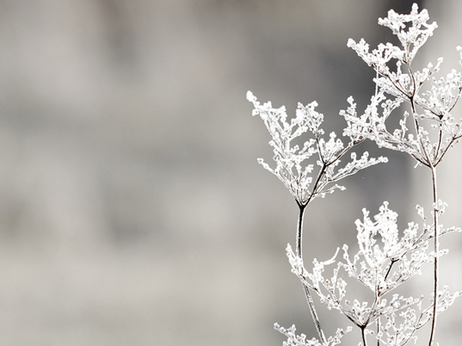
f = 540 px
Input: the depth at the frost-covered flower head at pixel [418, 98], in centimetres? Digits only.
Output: 28.9
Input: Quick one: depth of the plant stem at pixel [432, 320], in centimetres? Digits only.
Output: 28.2
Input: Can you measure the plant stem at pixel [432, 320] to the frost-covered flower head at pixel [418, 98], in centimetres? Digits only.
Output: 11.6
